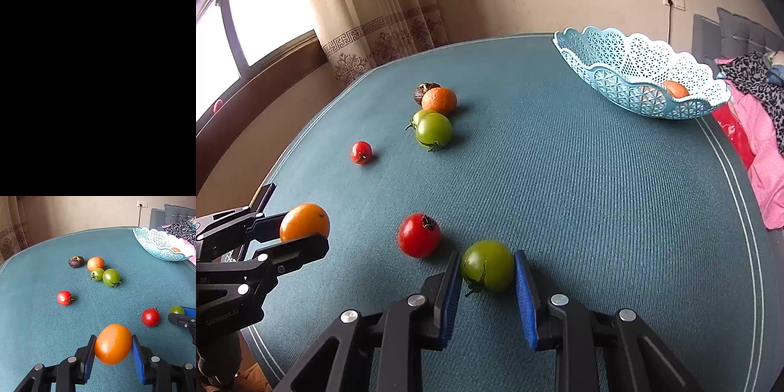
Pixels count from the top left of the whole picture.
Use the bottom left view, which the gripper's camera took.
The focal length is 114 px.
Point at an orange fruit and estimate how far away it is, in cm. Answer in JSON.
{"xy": [113, 344], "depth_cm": 9.7}
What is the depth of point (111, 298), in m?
0.208
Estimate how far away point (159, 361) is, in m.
0.072
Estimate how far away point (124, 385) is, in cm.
12.7
